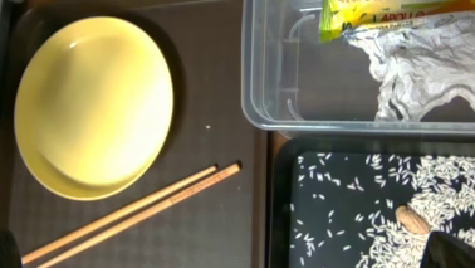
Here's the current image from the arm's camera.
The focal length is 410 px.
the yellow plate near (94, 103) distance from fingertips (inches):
14.0
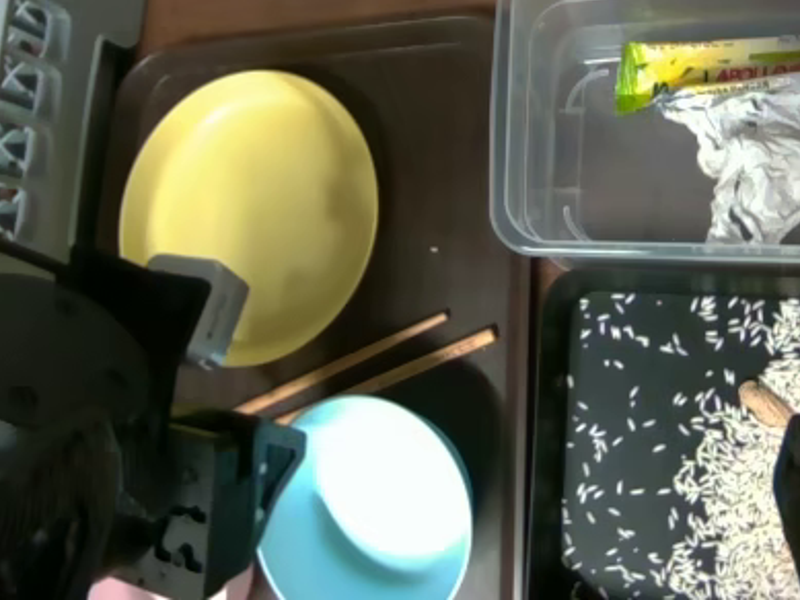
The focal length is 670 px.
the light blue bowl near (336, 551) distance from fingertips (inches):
12.5
